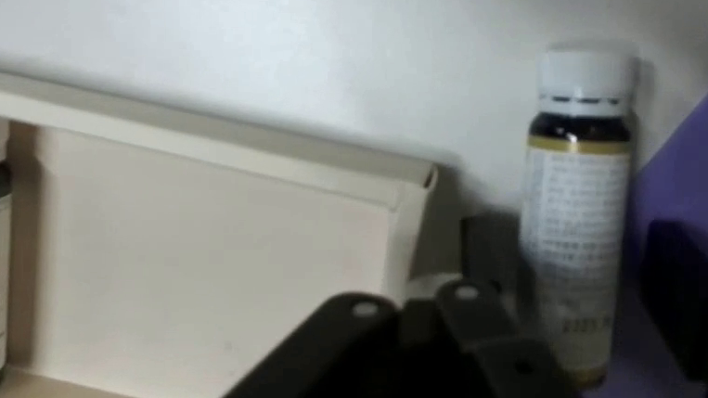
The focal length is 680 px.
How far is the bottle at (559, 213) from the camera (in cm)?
15.0
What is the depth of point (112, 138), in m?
0.17
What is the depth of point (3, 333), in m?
0.19
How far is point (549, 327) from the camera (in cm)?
15.7
